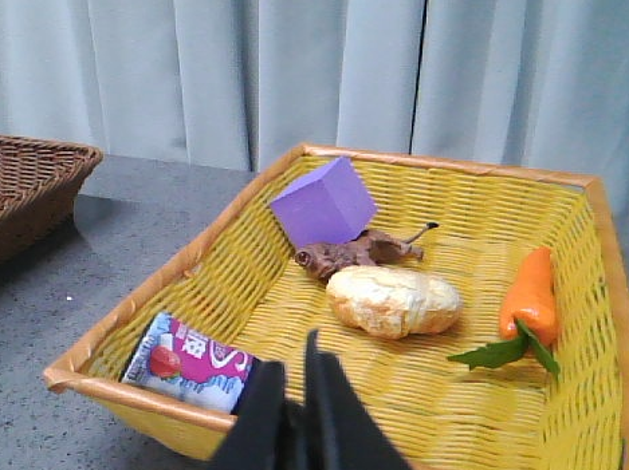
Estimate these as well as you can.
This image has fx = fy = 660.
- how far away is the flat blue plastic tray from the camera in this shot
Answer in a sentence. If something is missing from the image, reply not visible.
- not visible
- Which is at less depth: the point at (378, 378) or the purple block? Answer in a sentence. If something is missing from the image, reply not visible.
- The point at (378, 378) is closest.
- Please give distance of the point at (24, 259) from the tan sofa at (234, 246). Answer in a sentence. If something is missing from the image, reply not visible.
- not visible
- is there an orange carrot here
Write 1 for yes and 0 for no.
- 1
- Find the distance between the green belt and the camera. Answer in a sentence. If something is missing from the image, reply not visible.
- not visible
- Please identify which of the point at (220, 107) and the brown root is nearest the camera. Answer in a sentence. If something is missing from the image, reply not visible.
- The brown root is closest.
